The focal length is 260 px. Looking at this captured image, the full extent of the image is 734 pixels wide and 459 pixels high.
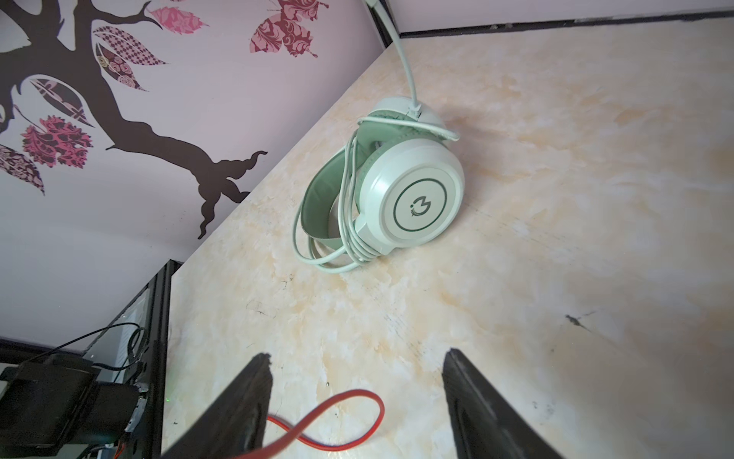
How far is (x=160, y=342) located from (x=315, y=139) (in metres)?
0.44

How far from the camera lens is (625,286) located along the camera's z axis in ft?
0.56

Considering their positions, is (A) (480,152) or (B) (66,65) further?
(B) (66,65)

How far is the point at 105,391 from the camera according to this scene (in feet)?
1.10

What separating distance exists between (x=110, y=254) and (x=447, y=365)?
2.373 feet

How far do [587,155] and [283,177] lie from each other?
0.46 m

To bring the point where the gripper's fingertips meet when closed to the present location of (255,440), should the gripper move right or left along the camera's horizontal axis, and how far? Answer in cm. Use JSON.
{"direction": "left", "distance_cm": 3.0}

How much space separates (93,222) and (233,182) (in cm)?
26.8

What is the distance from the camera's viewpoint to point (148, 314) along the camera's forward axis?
51.3 centimetres

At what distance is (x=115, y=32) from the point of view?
42.1cm

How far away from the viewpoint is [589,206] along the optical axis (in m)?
0.21

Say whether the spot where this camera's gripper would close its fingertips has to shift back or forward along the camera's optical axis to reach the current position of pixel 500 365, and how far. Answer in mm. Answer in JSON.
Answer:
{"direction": "forward", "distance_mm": 91}

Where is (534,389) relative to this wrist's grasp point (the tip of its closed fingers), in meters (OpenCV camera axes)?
(0.118, 0.056, 0.075)

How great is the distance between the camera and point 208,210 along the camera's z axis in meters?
0.61

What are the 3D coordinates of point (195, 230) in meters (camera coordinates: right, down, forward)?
(-0.384, 0.030, 0.617)

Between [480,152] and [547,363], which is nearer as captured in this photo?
[547,363]

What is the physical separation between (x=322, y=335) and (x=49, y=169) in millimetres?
566

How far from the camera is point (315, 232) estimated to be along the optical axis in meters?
0.32

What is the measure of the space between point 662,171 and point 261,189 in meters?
0.56

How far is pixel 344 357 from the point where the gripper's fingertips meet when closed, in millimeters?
175

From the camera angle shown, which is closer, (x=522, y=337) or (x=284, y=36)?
(x=522, y=337)

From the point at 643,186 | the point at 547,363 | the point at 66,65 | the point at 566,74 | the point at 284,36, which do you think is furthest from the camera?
the point at 284,36

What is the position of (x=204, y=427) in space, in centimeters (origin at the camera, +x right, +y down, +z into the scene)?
(-3.7, 4.8, 6.3)

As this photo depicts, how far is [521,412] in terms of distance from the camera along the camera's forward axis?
0.548ft

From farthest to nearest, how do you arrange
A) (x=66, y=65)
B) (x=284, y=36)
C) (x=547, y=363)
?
(x=284, y=36), (x=66, y=65), (x=547, y=363)

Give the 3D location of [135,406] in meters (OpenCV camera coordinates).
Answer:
(-0.300, 0.242, 0.352)

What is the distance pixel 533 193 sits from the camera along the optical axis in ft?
0.78
